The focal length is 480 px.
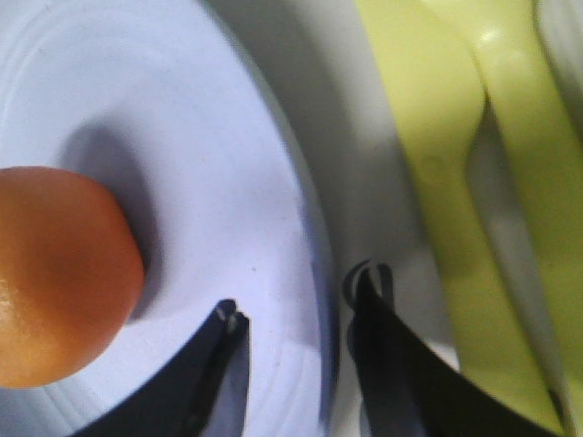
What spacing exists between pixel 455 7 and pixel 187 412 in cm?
8.8

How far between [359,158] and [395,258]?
0.087 ft

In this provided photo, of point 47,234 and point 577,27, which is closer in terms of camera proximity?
point 577,27

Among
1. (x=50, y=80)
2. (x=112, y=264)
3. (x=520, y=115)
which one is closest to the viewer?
(x=520, y=115)

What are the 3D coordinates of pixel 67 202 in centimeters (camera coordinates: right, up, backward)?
(-7.0, 0.5, -15.1)

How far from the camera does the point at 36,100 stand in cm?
19.7

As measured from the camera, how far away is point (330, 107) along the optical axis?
12.3 cm

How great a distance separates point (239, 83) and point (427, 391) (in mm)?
98

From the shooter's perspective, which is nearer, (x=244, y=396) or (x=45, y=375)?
(x=244, y=396)

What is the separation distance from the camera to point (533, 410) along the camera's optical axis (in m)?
0.11

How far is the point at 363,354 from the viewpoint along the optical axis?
3.84 inches

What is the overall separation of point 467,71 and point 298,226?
60 mm

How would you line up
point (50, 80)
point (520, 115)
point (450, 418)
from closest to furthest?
1. point (450, 418)
2. point (520, 115)
3. point (50, 80)

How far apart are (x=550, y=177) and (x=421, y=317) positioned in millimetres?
45

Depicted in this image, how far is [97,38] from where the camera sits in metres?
0.17

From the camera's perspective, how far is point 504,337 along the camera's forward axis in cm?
10.6

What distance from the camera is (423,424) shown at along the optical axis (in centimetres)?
6.6

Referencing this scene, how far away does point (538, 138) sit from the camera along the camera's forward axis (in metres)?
0.09

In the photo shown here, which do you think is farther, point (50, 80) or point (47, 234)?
point (50, 80)

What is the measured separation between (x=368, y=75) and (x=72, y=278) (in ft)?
0.33

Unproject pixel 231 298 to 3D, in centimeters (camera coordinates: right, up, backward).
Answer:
(-1.9, -2.6, -15.7)

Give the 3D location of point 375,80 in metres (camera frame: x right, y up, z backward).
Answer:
(0.020, 0.033, -0.115)

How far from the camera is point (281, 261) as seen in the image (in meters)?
0.14
